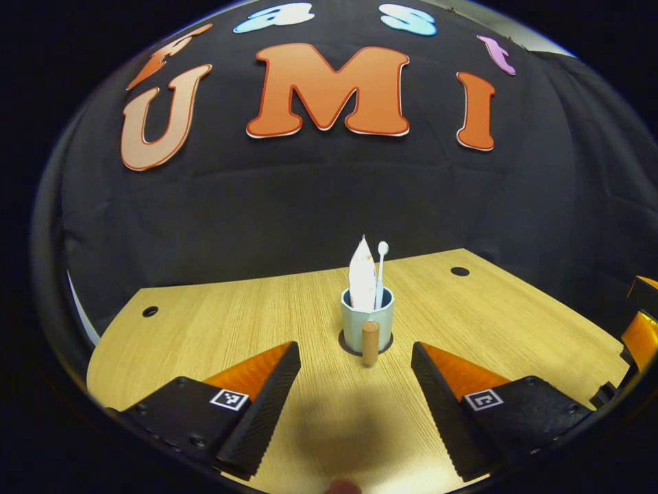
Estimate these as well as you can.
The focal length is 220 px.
foreground pick, pixel (489, 236) vs the wooden handle at (370, 342): the wooden handle at (370, 342)
foreground pick, pixel (349, 335) vs pixel (393, 99): pixel (349, 335)
foreground pick, pixel (522, 328) vs pixel (379, 99): pixel (522, 328)
foreground pick, pixel (282, 127) vs pixel (282, 230): pixel (282, 127)
d(pixel (282, 230), the wooden handle at (370, 342)): 35.8 centimeters
spatial distance pixel (489, 236) to pixel (282, 127): 75.5 centimeters
